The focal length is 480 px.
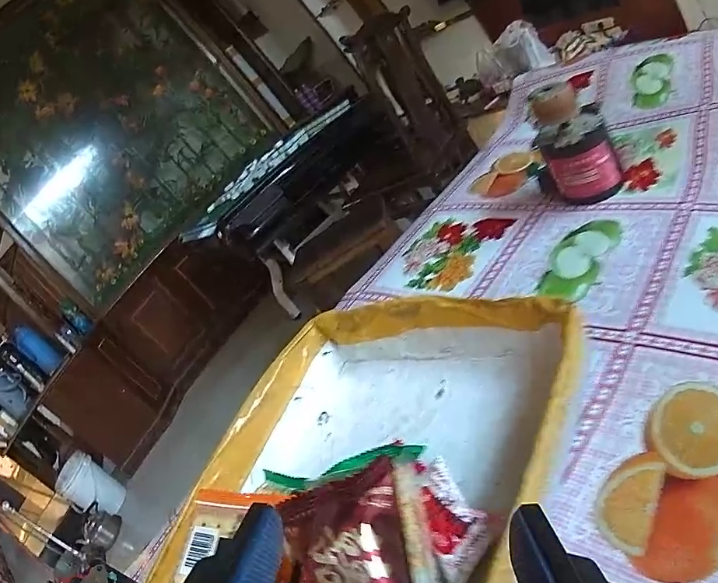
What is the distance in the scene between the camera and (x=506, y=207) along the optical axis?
0.386 m

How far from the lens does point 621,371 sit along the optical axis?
0.201 meters

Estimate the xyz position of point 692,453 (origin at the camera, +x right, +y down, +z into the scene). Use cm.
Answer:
(13.2, 5.8, 14.8)

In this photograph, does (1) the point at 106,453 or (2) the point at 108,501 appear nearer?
(2) the point at 108,501

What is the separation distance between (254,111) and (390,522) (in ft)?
11.017

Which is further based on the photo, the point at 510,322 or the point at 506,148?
the point at 506,148

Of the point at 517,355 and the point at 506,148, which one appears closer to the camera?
the point at 517,355

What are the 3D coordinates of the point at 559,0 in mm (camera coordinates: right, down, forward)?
(913, -1487, 1893)

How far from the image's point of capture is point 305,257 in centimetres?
159.1

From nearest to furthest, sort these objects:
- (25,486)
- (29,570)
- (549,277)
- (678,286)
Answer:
(678,286) < (549,277) < (25,486) < (29,570)

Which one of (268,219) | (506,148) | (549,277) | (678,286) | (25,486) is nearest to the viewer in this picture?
(678,286)

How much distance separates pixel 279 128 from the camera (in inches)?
127.24

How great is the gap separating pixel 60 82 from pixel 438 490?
10.686ft

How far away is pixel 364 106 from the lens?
1755mm

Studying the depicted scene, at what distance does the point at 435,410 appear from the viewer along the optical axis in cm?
25.5

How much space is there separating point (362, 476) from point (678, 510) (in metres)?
0.120

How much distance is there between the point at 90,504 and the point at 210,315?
131.8cm

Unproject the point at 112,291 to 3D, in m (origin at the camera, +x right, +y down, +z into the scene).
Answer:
(-1.452, -0.061, 2.580)

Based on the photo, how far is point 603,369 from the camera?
21.0cm

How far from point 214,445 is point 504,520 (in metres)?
2.067

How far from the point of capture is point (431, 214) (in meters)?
0.453

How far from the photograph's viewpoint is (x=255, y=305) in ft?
9.751

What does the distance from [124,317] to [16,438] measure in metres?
1.002
